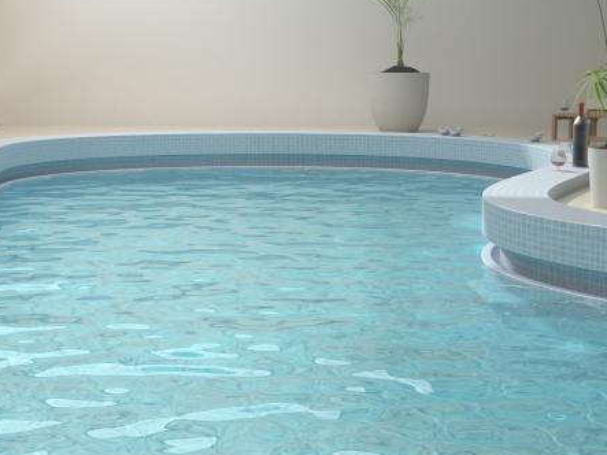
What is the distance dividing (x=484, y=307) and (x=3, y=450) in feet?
8.37

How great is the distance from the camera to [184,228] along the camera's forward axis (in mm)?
7690

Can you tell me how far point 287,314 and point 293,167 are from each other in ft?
21.9

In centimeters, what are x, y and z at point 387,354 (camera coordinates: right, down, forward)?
(31, 46, 451)

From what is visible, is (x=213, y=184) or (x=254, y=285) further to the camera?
(x=213, y=184)

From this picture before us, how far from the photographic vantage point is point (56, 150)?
11.0 m

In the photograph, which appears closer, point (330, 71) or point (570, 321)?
point (570, 321)

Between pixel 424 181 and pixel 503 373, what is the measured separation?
6.37 metres

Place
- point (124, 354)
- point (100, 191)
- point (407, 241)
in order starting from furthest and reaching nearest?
point (100, 191) > point (407, 241) > point (124, 354)

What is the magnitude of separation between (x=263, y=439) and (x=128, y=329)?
149 cm

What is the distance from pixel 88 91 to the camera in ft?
46.4

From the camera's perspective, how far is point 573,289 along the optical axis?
18.9 feet

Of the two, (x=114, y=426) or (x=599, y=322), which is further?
(x=599, y=322)

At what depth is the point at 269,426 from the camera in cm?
363

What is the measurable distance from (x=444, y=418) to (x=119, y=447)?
0.99 m

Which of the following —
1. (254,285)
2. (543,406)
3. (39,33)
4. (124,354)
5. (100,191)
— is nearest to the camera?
(543,406)

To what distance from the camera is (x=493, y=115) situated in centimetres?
1412

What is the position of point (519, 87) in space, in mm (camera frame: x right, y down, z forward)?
(2497, -1625, 14071)

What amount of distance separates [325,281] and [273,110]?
8.39m

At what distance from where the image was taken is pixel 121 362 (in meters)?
4.36

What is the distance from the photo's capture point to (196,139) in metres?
11.7

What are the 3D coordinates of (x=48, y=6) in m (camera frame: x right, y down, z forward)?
(-2.98, -2.59, 13.99)

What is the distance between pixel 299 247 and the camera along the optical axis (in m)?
6.96
